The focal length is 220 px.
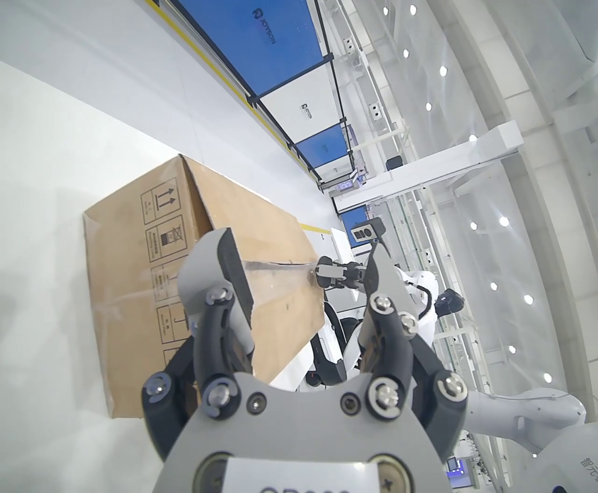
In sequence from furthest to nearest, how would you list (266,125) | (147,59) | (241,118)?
1. (266,125)
2. (241,118)
3. (147,59)

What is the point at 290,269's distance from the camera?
0.353 m

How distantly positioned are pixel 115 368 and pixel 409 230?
719.0 centimetres

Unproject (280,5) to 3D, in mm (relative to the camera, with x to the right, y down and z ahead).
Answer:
(-218, -2121, 1826)

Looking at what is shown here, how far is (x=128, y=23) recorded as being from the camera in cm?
122.0

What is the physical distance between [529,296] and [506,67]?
509.0 centimetres

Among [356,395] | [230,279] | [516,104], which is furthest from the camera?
[516,104]

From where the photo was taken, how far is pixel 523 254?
5032 mm

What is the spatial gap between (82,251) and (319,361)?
75.49 inches

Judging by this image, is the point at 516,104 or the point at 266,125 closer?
the point at 266,125

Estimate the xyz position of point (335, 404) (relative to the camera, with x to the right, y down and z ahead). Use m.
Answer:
(0.008, 0.043, 0.060)

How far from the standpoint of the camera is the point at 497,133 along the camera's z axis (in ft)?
14.604

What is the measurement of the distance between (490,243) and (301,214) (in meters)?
4.951

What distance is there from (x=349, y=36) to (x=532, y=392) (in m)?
6.582

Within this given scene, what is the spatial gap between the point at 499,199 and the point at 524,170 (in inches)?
31.18

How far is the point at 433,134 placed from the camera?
5.524m

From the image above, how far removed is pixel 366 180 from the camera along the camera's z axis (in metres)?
6.038

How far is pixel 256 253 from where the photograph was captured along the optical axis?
0.270 m

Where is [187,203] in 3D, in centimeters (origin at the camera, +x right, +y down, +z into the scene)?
(-10.7, -4.0, 20.1)

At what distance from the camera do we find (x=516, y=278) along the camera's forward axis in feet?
16.832

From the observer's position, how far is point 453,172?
5.246m

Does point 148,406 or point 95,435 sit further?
point 95,435

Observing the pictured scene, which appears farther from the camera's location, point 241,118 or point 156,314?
point 241,118
